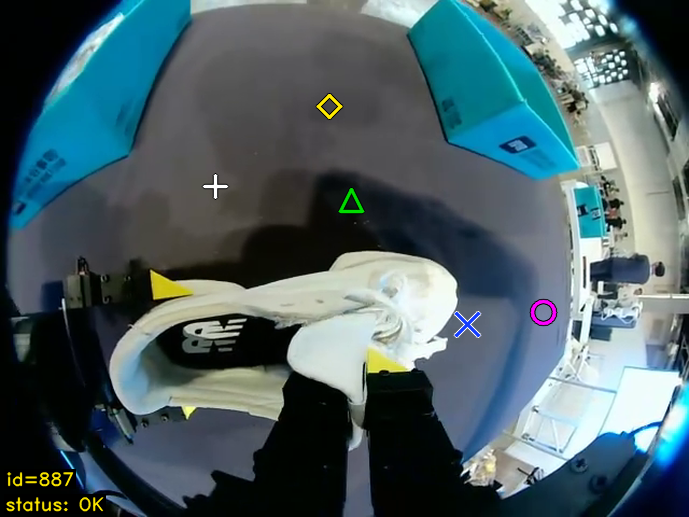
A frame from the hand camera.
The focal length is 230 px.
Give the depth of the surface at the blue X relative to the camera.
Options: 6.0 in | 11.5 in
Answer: 11.5 in
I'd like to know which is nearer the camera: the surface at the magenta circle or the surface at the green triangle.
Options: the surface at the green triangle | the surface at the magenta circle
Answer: the surface at the green triangle
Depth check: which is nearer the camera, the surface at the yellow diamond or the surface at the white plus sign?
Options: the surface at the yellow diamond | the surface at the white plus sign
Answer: the surface at the white plus sign
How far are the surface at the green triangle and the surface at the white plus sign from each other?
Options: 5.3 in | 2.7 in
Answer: 5.3 in
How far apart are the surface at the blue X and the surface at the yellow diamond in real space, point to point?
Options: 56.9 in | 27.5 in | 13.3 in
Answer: 13.3 in
